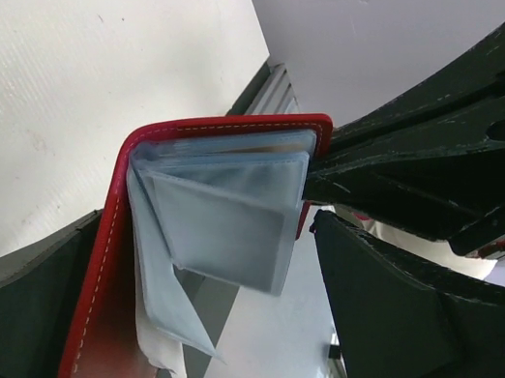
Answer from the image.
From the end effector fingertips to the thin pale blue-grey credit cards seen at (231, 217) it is 12 millimeters.
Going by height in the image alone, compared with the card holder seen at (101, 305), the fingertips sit higher.
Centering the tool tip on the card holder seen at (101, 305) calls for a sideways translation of 33 millimeters to the left.
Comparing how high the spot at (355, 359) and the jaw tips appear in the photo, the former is lower.
